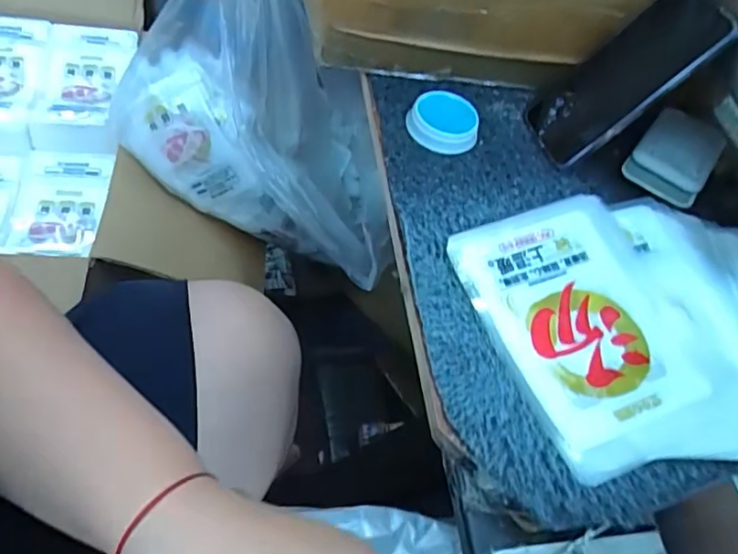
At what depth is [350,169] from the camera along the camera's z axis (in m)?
0.791

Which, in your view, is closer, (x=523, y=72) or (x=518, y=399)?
(x=518, y=399)

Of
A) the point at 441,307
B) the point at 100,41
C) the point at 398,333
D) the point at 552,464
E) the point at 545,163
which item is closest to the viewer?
the point at 552,464

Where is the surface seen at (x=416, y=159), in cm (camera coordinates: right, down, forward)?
(3.9, -9.7, 48.3)

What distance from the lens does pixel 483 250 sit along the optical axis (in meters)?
0.428

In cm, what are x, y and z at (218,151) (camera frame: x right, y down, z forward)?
(-17.9, -14.9, 69.5)

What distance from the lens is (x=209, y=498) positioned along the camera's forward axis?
237 millimetres

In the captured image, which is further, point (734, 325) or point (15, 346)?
point (734, 325)

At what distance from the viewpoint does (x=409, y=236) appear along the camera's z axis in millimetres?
431

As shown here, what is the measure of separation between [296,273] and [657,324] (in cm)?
84.3

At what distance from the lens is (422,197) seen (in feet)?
1.510

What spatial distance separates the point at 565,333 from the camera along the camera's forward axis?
0.406 meters

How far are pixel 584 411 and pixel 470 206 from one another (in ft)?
0.591

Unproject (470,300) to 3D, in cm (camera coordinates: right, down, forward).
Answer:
(7.2, 1.7, 41.5)

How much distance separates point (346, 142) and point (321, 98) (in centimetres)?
6.5

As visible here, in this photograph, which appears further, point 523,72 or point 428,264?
point 523,72

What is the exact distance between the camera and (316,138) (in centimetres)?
79.0

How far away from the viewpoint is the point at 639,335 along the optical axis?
408mm

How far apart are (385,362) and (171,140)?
514 mm

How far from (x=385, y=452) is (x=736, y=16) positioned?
474mm

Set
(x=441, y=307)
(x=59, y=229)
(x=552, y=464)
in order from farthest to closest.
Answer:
1. (x=59, y=229)
2. (x=441, y=307)
3. (x=552, y=464)

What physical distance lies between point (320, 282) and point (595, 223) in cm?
77.0

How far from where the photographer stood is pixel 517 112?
53.8cm
